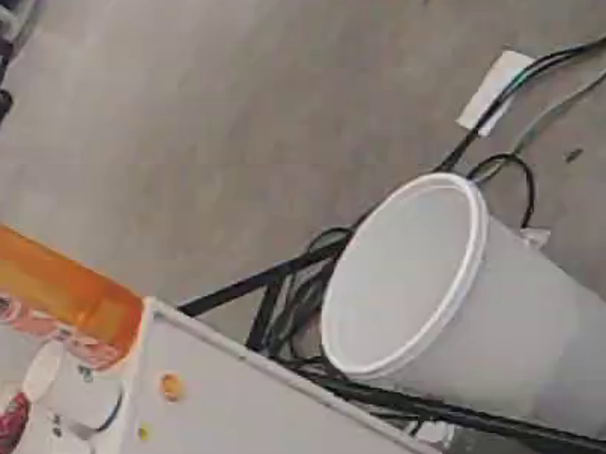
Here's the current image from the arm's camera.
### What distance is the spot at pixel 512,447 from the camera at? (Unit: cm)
Depth: 170.3cm.

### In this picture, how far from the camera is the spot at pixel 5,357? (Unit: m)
I'd estimate 1.434m.

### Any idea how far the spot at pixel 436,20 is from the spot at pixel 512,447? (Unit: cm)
Around 86.2cm, point to point.

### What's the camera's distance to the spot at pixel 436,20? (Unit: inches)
The camera is 91.4in from the spot at pixel 436,20.

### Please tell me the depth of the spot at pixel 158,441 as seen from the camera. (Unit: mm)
Roughly 1266mm.

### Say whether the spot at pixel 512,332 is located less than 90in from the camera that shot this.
yep

